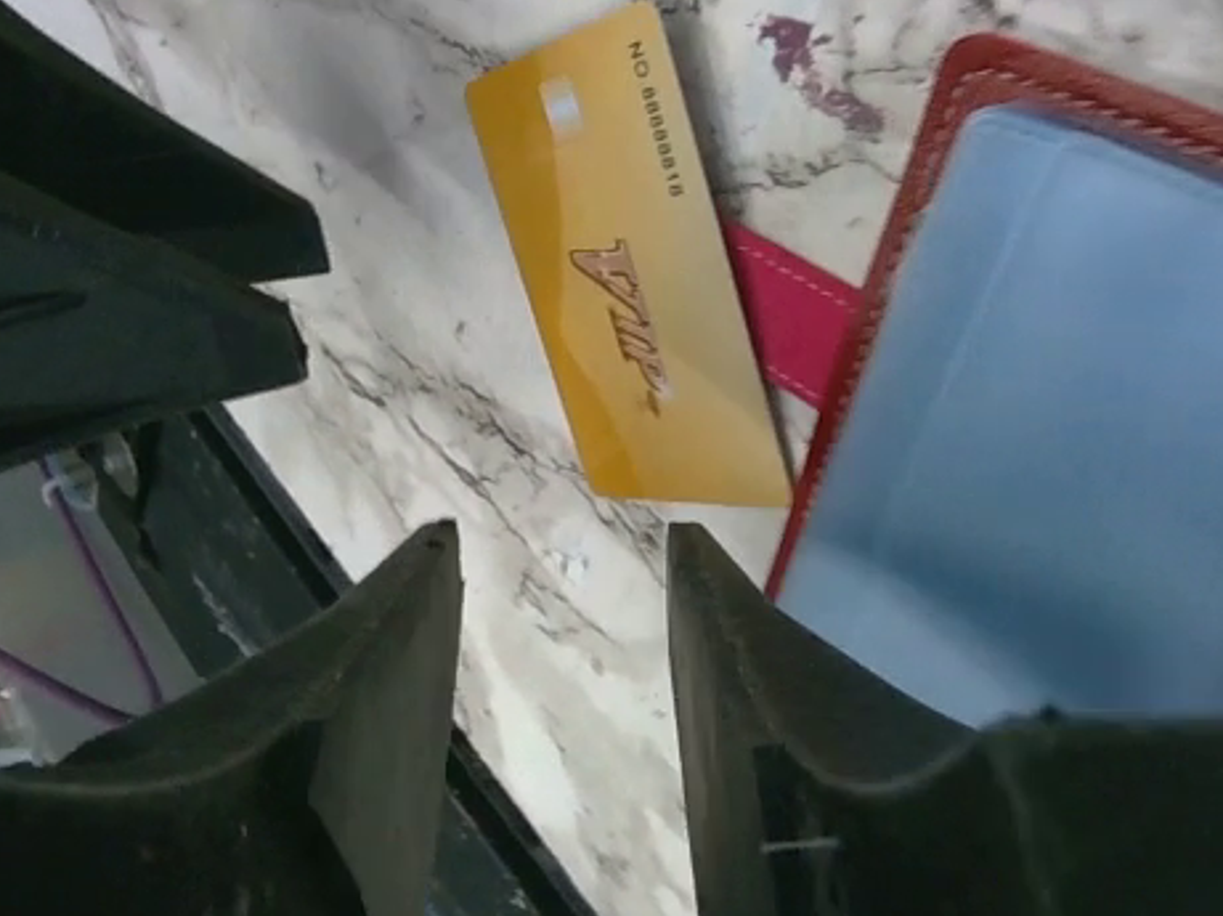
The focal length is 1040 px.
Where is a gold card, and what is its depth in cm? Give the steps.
Position in the image: (584, 136)
Opposite edges: (558, 42), (692, 501)
Span in the image = √((692 - 558)² + (501 - 42)²) = 478 px
True span ≈ 8.4 cm
Distance = focal length · true span / span in the image = 1040 · 8.4 / 478 = 18.3 cm
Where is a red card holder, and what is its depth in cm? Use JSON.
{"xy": [985, 70], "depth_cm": 13.0}
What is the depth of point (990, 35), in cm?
13.0
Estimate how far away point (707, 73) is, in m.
0.166
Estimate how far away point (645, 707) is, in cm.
22.6
